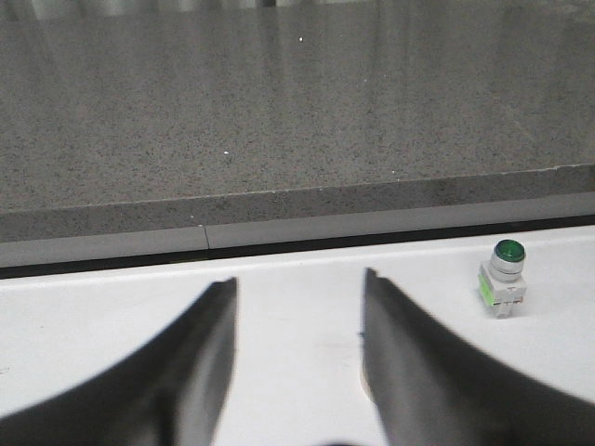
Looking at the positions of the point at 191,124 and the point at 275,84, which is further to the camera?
the point at 275,84

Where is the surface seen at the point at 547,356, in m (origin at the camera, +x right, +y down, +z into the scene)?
(0.225, 0.139, 0.415)

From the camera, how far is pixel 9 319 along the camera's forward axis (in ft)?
1.55

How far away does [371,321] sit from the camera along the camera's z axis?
0.11 meters

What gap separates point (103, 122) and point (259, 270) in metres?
0.29

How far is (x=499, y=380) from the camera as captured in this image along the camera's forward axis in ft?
0.24

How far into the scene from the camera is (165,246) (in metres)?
0.52

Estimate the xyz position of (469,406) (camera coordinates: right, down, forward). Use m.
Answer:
(0.025, 0.030, 0.067)

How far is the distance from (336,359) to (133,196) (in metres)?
0.26

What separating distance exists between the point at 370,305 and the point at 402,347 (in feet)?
0.07

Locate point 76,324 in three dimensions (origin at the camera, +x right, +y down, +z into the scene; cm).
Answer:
(-22.3, 12.3, 46.3)

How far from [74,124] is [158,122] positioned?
0.11m

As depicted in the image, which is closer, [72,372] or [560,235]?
[72,372]

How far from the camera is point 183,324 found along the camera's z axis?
89 mm

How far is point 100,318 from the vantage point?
46.8cm

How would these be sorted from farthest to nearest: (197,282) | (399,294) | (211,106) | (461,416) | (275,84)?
1. (275,84)
2. (211,106)
3. (197,282)
4. (399,294)
5. (461,416)

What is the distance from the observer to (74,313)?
47.5 centimetres

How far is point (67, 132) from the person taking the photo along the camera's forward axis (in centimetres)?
57.5

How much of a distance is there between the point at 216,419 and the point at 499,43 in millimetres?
806

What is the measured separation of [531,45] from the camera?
74.3 cm

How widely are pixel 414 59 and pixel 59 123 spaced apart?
0.52m

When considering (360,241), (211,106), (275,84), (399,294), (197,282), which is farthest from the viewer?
(275,84)

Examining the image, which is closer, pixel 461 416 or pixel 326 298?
pixel 461 416
